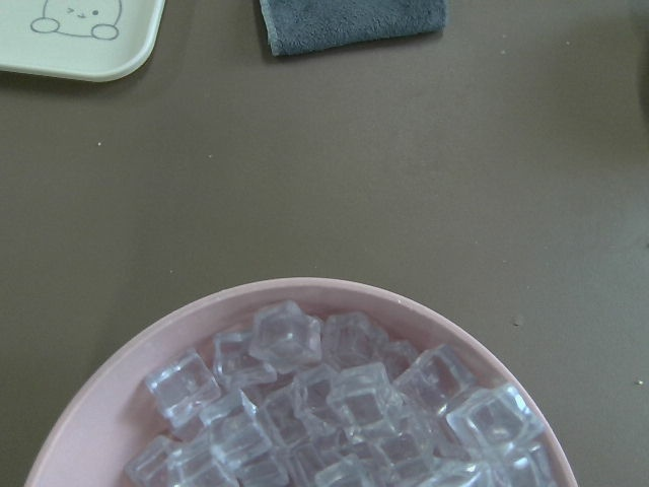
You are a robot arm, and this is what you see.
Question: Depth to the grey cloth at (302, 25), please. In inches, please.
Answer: Its depth is about 12.3 inches.

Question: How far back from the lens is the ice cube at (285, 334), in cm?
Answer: Around 19.7 centimeters.

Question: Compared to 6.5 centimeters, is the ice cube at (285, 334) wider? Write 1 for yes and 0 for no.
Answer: 0

